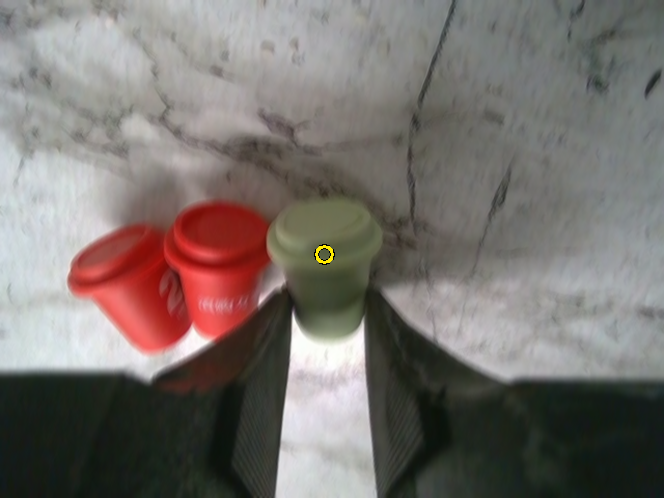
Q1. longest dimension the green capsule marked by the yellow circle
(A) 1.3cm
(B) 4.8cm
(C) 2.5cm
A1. (B) 4.8cm

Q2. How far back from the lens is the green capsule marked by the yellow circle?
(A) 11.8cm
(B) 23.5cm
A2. (A) 11.8cm

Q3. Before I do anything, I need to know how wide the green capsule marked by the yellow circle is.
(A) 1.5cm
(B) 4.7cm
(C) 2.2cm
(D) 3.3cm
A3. (D) 3.3cm

